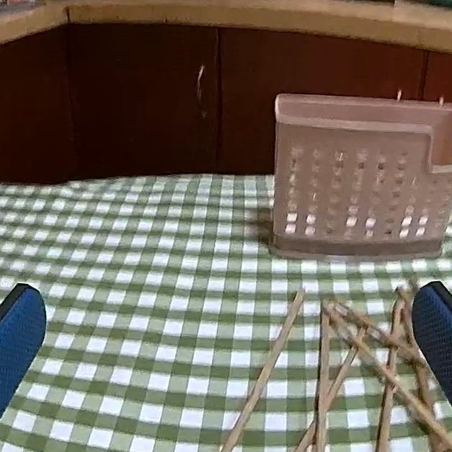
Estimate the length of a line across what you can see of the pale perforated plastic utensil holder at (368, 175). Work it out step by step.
Real size ≈ 15.4 cm
Edges: (368, 257), (371, 100)
Size in the image = √((371 − 368)² + (257 − 100)²) = 157 px
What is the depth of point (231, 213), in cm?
50.1
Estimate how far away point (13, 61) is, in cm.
77.0
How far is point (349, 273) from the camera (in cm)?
40.9
